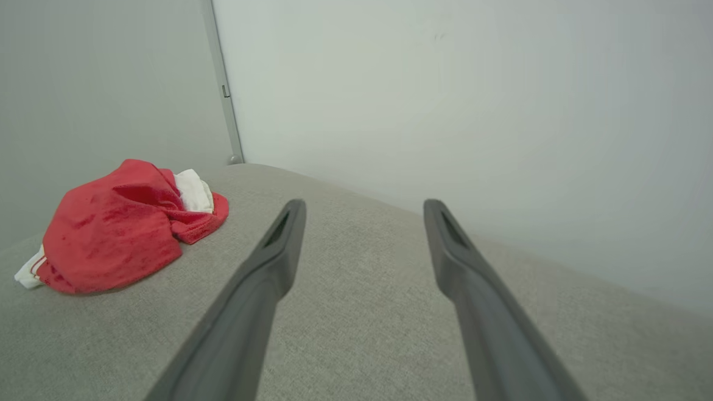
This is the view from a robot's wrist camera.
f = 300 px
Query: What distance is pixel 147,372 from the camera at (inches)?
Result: 9.0 in, roughly.
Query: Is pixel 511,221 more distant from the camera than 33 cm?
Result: Yes.
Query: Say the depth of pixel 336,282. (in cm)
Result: Estimated at 30.7 cm.
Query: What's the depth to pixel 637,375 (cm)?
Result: Close to 21.9 cm.
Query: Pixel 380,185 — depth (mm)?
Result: That's 675 mm.
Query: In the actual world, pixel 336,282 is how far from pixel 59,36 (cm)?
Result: Around 76.3 cm.
